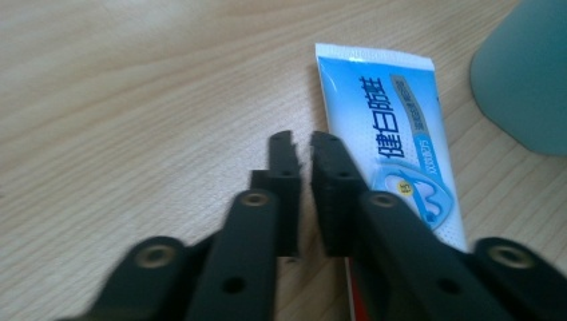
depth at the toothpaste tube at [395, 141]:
4 inches
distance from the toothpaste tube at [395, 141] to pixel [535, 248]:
3 inches
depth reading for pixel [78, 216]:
4 inches
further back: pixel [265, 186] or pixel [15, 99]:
pixel [15, 99]
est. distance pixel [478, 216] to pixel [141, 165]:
6 inches
